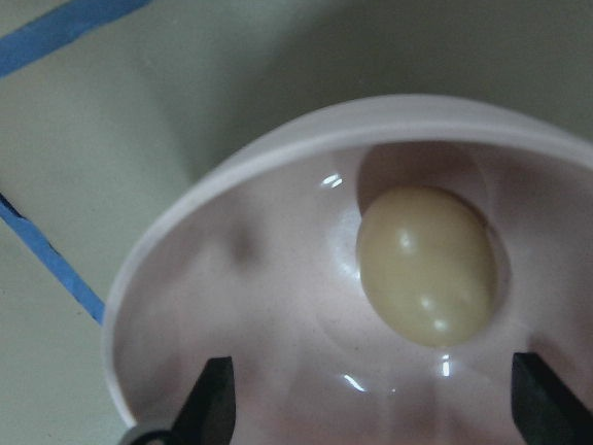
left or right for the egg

Should be right.

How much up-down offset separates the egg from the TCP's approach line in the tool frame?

Shift 4 centimeters up to line up.

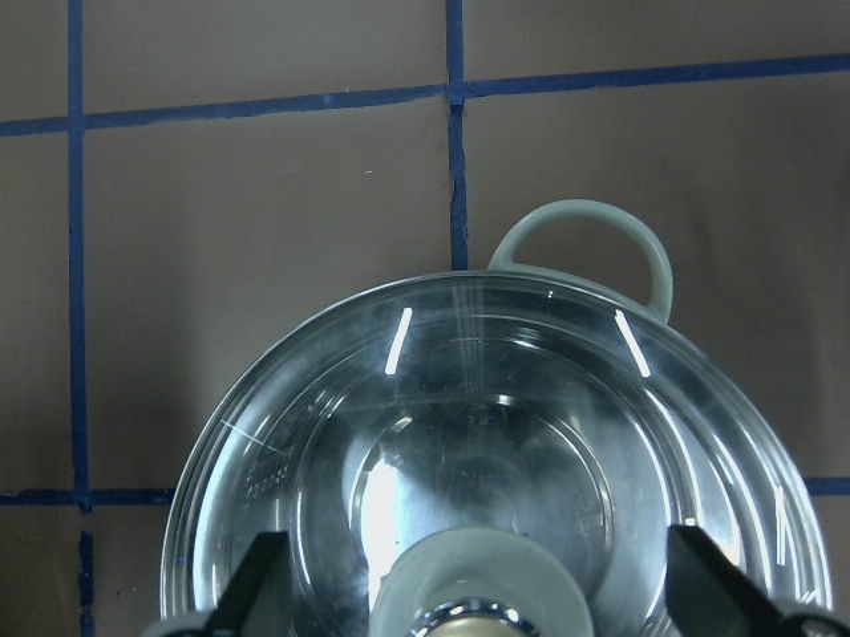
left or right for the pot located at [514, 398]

Should be right.

